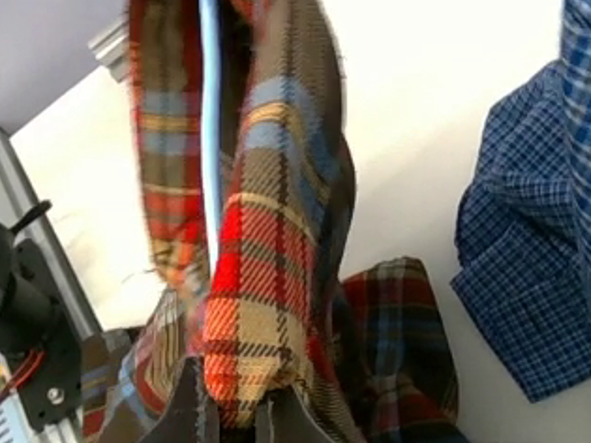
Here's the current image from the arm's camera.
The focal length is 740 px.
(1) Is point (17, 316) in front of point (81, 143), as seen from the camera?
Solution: yes
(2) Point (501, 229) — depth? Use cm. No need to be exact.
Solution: 54
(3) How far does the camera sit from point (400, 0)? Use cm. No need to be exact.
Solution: 71
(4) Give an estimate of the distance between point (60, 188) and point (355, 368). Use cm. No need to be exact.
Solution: 40
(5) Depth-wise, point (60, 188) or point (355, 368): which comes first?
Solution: point (355, 368)
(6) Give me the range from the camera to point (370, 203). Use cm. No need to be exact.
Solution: 60
